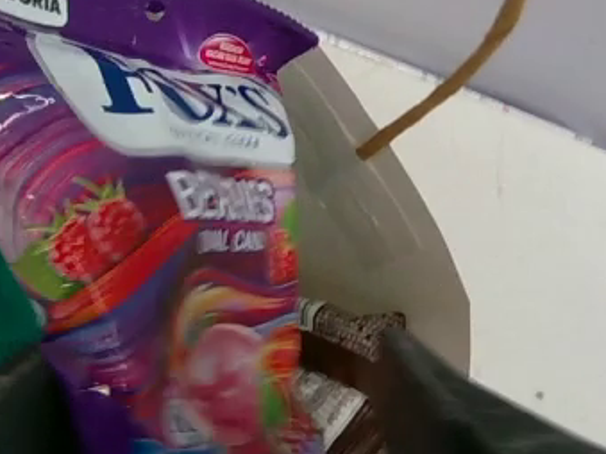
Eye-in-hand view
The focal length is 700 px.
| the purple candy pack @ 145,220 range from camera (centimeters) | 11 |
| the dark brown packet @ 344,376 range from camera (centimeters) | 25 |
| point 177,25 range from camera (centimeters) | 12 |
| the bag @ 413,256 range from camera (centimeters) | 24 |
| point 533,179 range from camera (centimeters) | 58 |
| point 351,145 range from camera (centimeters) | 24 |
